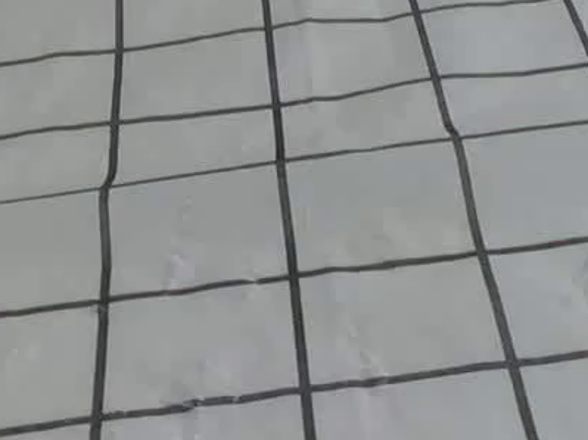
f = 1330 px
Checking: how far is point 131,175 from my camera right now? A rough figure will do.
around 37 cm
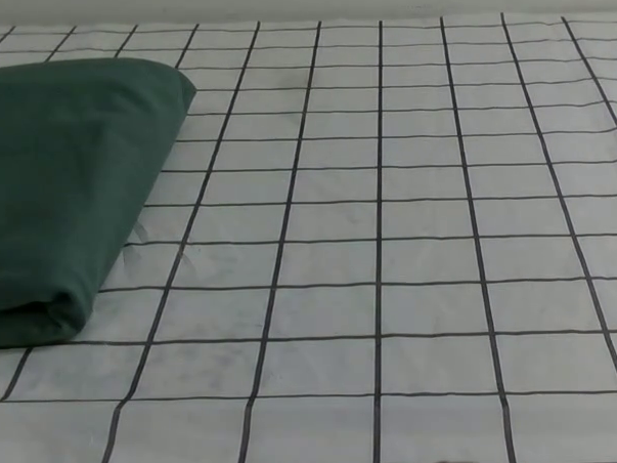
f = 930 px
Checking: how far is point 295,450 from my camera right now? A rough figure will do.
around 32 cm
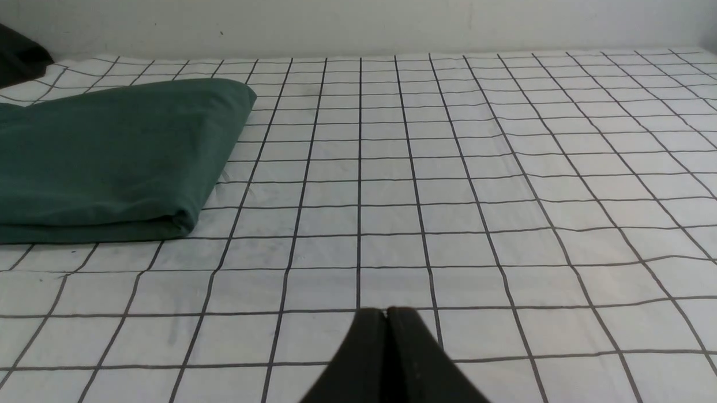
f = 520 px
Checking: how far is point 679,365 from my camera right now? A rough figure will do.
around 27 cm
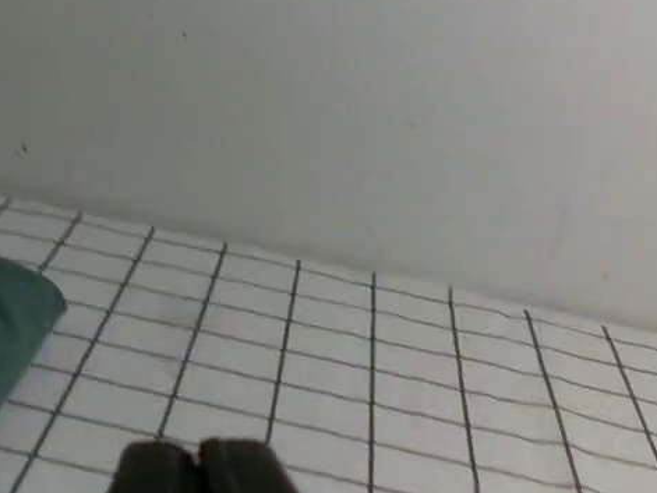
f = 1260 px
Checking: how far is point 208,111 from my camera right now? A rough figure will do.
around 75 cm
